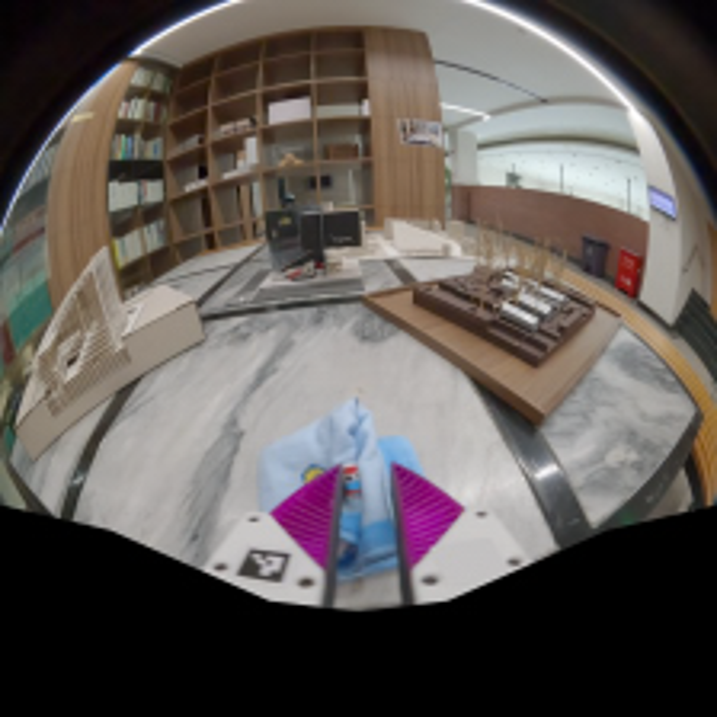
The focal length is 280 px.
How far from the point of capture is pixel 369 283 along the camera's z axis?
2.368ft

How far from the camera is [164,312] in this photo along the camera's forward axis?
42.7cm

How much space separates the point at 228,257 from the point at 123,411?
45.44 inches

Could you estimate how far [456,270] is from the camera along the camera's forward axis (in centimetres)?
81.7

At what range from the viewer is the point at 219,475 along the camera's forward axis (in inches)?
9.70

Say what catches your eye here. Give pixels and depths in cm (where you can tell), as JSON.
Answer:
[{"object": "grey-white marble table", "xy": [225, 401], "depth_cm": 34.7}, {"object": "dark chair", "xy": [305, 232], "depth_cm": 66.7}, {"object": "light blue towel", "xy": [347, 449]}, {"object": "wooden tray table", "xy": [542, 385], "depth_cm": 32.6}]

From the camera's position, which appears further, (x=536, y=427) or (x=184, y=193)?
(x=184, y=193)

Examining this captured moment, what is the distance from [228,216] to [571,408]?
347.3 cm

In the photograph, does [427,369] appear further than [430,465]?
Yes

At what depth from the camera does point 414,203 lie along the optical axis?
246.4 centimetres

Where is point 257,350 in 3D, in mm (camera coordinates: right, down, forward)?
(-173, -13, 457)

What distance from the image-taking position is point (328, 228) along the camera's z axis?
2.157 ft

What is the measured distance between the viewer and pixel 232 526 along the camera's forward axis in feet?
0.650

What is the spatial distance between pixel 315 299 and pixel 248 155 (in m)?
2.518

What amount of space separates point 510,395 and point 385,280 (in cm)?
51.9

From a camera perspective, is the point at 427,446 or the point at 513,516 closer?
the point at 513,516

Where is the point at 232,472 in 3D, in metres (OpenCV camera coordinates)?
(-0.131, 0.118, 0.251)

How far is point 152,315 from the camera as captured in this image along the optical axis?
0.425 metres
